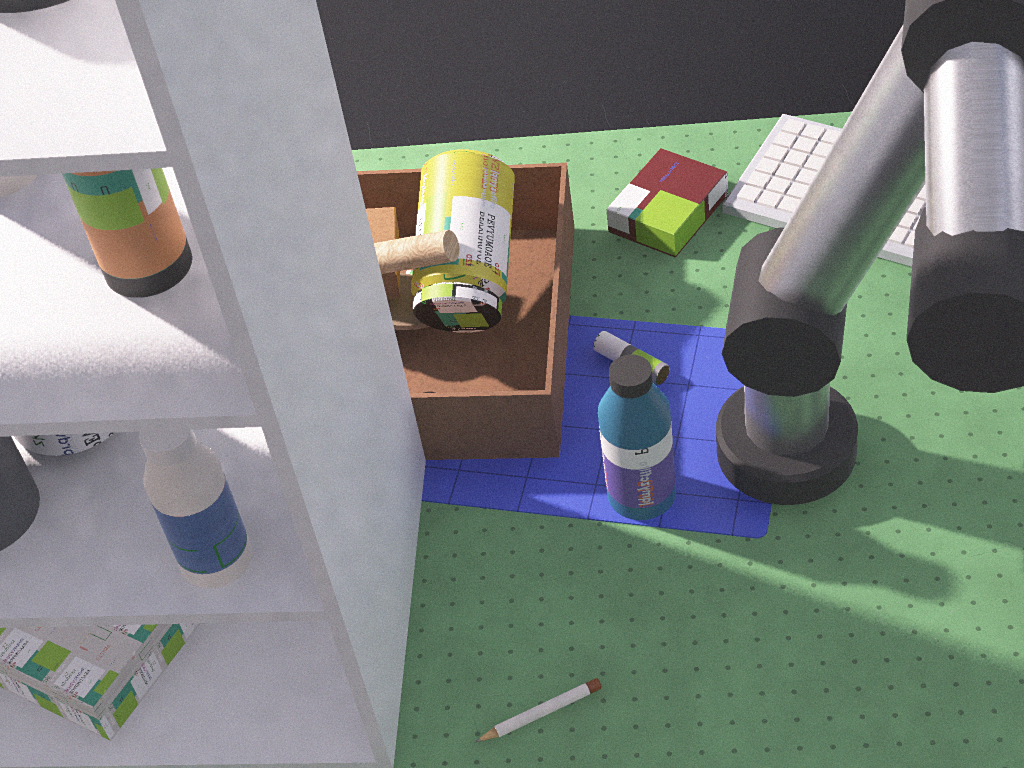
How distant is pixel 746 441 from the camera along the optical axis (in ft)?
4.27

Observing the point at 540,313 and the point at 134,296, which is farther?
the point at 540,313

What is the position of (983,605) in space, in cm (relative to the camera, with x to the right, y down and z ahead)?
(33.2, 15.6, 122.6)

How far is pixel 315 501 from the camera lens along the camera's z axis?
99.4 centimetres

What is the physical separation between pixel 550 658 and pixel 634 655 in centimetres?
6.0

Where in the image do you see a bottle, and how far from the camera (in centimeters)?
[195, 508], 101.4 centimeters

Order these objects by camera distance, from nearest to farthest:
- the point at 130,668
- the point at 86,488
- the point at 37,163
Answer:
the point at 37,163 < the point at 86,488 < the point at 130,668

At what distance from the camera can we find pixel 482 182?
54.46 inches

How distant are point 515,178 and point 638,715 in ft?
1.64

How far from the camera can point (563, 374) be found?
140.0 centimetres

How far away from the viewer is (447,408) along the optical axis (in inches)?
52.03

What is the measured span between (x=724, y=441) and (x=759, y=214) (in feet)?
0.90

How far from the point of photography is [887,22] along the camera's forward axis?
9.521 ft

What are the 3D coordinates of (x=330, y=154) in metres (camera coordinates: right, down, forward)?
(-0.111, -0.141, 1.068)

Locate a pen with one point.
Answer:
[542,710]

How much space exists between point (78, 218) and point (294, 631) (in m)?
0.37

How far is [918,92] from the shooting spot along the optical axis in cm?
101.8

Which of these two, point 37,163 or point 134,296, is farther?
point 134,296

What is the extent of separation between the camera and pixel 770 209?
1497 millimetres
